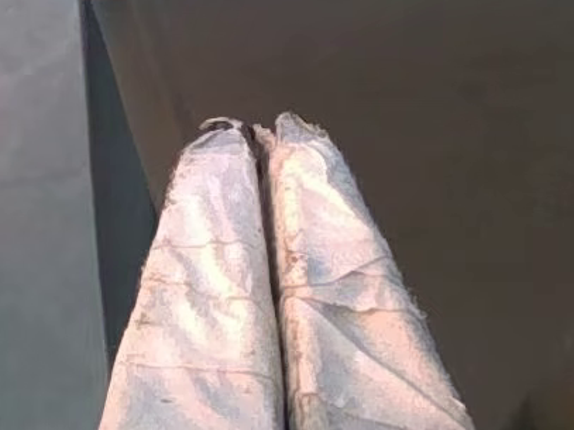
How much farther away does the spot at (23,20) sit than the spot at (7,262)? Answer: Close to 0.360 metres.
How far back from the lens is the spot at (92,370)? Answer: Roughly 0.933 metres from the viewpoint.
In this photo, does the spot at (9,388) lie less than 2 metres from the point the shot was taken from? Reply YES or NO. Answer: YES
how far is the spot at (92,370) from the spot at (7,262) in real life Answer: Around 0.187 metres.
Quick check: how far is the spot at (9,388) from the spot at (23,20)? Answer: About 0.693 metres apart.
